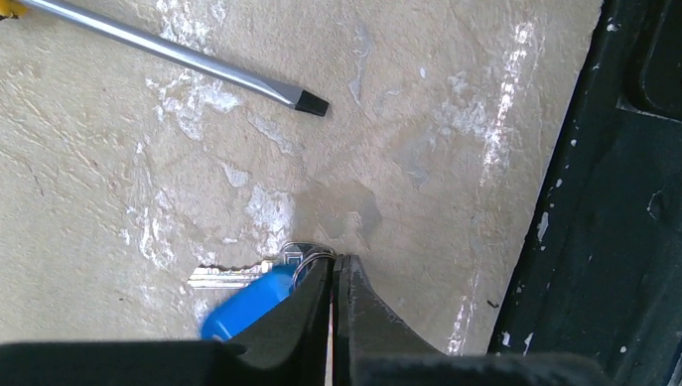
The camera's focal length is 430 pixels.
Where along the depth axis is the point at (310, 46), counting from the camera? Report lengths in meters. Answer: 0.138
closest to cam between the point at (371, 156) and the point at (373, 330)? Answer: point at (373, 330)
How far is the point at (489, 203) from the point at (99, 278)? Report lengths in meters. Answer: 0.143
Between the point at (99, 278) and the point at (474, 60), which is nearer the lens? Answer: point at (474, 60)
What's the distance from my viewpoint to the point at (489, 203)? Report lengths in meters. Answer: 0.144
Please estimate how far the point at (373, 330) lies from the point at (474, 60). Report lengths in meters. Answer: 0.095
